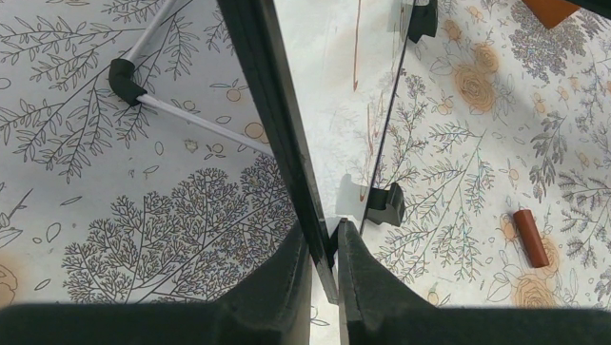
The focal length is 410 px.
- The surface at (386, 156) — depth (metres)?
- Close to 0.267 metres.
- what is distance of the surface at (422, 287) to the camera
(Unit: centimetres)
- I'd estimate 24.1 centimetres.
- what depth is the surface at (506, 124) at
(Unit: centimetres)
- 32.7 centimetres from the camera.
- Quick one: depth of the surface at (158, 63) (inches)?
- 9.0 inches or so.
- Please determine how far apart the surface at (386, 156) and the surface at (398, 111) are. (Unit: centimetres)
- Straight line: 3.9 centimetres.
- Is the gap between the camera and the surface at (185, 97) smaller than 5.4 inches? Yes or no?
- No
